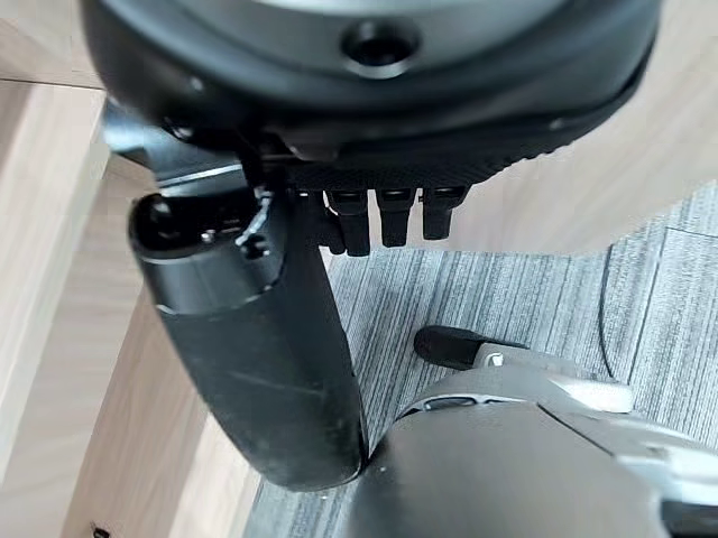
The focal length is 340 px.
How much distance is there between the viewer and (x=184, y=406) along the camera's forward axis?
56.4 cm

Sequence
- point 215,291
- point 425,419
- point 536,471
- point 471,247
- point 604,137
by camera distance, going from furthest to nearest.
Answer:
point 471,247
point 604,137
point 425,419
point 536,471
point 215,291

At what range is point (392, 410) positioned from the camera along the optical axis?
0.57 meters

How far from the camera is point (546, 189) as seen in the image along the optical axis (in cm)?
28.9

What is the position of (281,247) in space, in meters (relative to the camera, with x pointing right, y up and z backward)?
(-0.015, 0.006, -0.067)

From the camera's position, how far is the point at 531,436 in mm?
101

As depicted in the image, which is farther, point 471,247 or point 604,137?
point 471,247

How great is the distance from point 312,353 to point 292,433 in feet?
0.09

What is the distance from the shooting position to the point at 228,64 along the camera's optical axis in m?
0.04

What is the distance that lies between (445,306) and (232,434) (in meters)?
0.52

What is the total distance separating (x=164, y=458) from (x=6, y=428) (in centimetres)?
38.7

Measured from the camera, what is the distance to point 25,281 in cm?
23.0

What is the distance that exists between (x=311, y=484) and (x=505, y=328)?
507 mm

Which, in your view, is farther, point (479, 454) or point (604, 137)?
point (604, 137)

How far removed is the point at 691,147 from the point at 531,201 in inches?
5.12

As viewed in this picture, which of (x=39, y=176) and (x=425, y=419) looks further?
(x=39, y=176)

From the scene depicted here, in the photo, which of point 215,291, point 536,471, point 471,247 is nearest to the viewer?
point 215,291

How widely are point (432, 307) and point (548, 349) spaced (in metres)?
0.19

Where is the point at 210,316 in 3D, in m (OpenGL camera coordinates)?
(-0.030, -0.007, -0.067)

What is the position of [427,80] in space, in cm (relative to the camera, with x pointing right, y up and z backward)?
(0.9, 2.6, -4.5)

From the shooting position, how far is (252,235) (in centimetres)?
6.3

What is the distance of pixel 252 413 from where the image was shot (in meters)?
0.09

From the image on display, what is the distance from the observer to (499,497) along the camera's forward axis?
0.08m
